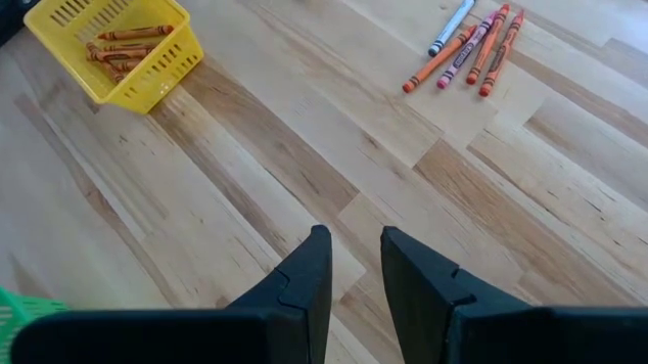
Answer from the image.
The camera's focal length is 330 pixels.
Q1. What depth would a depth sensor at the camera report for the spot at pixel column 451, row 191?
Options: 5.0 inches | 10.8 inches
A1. 10.8 inches

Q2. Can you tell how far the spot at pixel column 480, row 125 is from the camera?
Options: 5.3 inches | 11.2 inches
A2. 11.2 inches

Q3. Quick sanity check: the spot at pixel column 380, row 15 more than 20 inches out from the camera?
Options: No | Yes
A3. No

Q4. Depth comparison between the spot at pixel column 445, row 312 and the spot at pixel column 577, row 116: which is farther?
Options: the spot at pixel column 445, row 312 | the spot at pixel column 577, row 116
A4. the spot at pixel column 577, row 116

